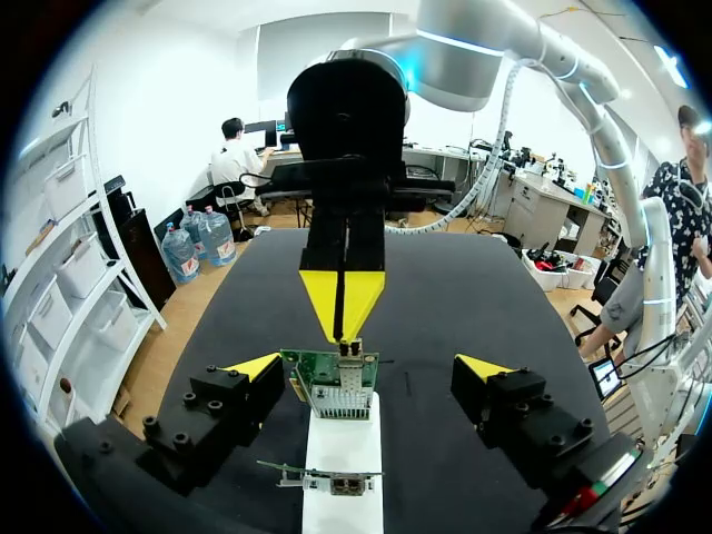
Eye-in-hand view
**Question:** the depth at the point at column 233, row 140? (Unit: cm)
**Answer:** 157.1 cm

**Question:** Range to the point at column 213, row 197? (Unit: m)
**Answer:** 1.846 m

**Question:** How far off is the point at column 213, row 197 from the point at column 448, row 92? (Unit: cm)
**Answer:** 237.8 cm

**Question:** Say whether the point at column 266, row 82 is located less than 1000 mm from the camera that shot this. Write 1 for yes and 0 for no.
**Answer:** 0

